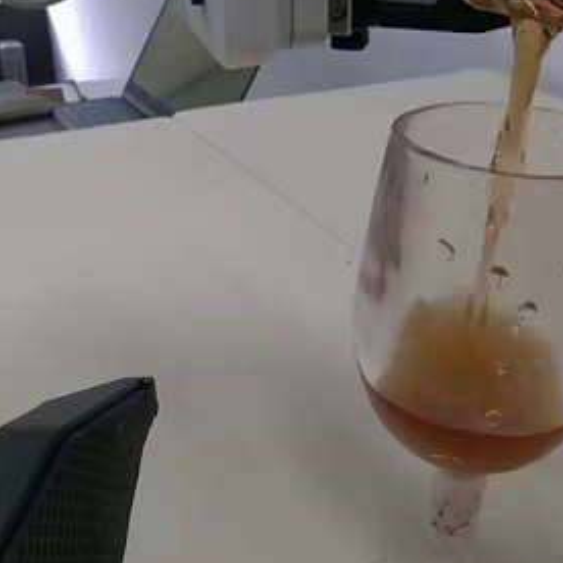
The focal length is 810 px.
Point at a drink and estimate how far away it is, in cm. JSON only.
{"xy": [470, 392], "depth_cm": 19.2}
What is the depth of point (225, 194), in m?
0.596
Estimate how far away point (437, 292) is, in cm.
18.6
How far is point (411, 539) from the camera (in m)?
0.310
